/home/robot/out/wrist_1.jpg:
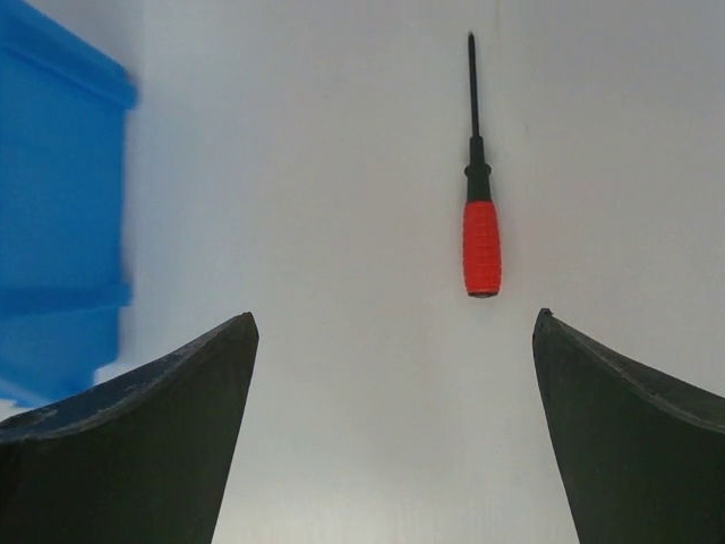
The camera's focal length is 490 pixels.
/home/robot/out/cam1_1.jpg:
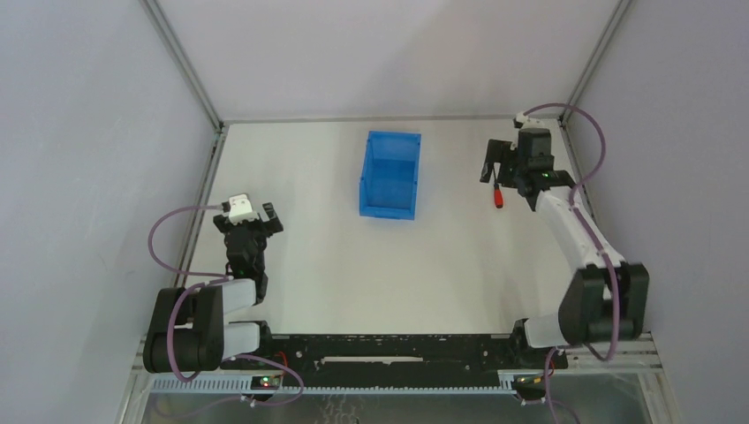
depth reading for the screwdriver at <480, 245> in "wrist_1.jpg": 282 mm.
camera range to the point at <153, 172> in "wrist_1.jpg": 347 mm.
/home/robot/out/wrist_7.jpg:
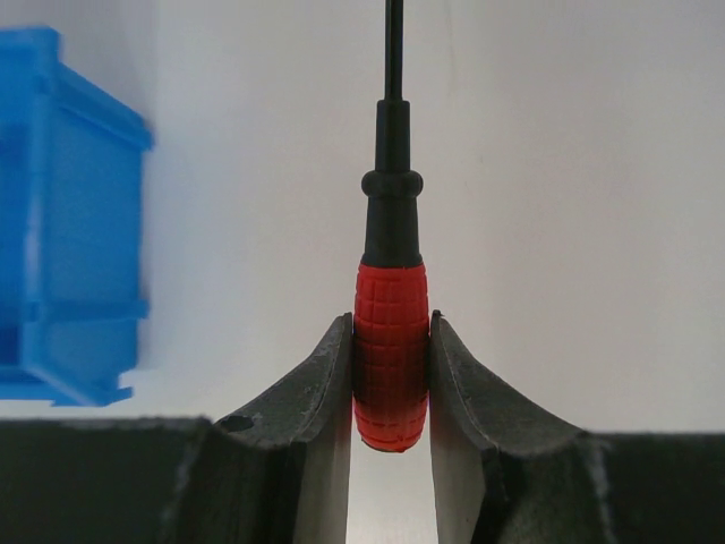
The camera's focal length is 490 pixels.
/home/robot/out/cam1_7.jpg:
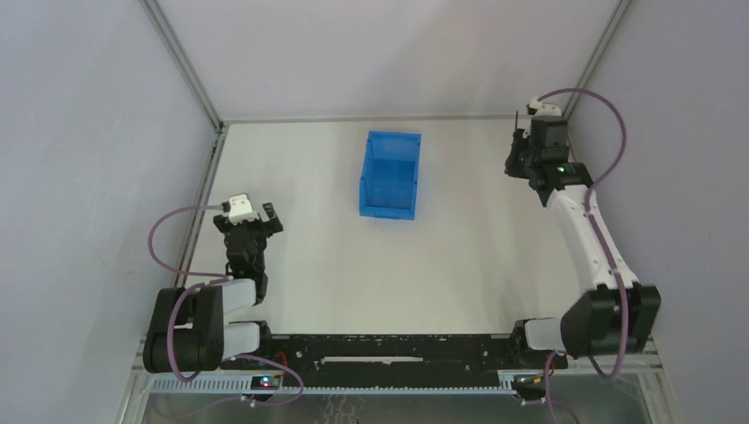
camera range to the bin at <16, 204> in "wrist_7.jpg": 427 mm.
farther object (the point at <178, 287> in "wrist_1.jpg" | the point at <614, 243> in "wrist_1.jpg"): The point at <178, 287> in "wrist_1.jpg".
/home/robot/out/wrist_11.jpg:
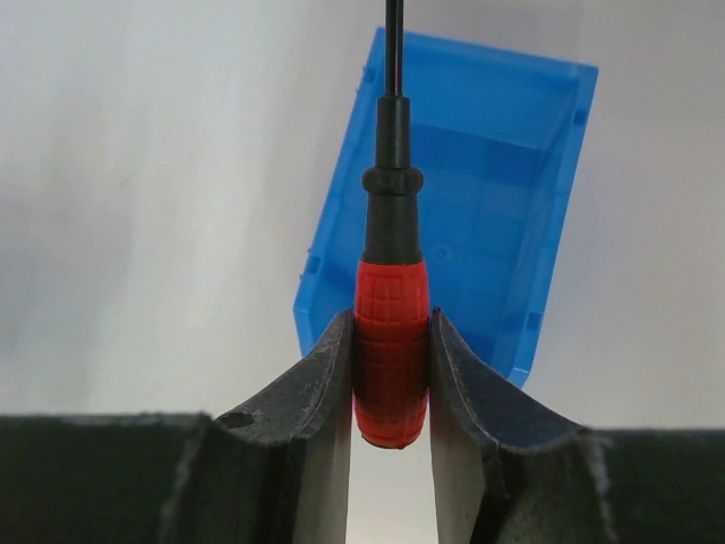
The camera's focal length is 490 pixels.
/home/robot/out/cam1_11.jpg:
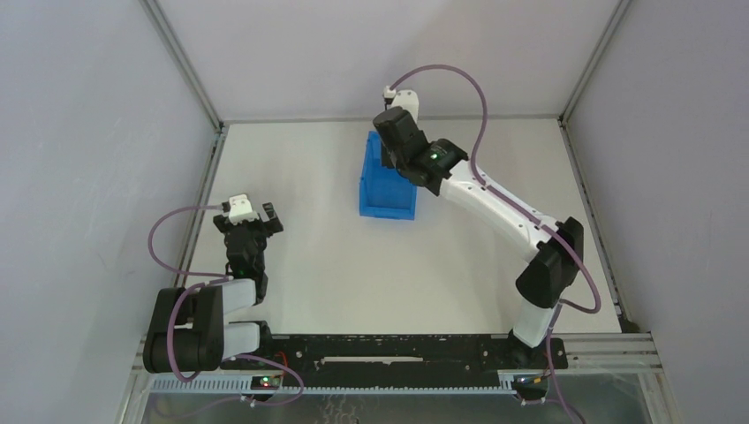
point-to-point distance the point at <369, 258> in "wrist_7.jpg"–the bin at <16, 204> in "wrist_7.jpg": 418 mm.
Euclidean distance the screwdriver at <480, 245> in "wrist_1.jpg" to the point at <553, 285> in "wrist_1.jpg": 55 mm.
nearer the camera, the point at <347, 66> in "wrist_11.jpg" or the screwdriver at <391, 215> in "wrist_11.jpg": The screwdriver at <391, 215> in "wrist_11.jpg".
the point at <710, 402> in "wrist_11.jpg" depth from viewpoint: 357 mm.
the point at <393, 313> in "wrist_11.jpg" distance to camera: 129 mm.
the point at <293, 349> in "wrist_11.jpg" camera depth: 422 mm.
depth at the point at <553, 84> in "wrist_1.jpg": 295 mm.
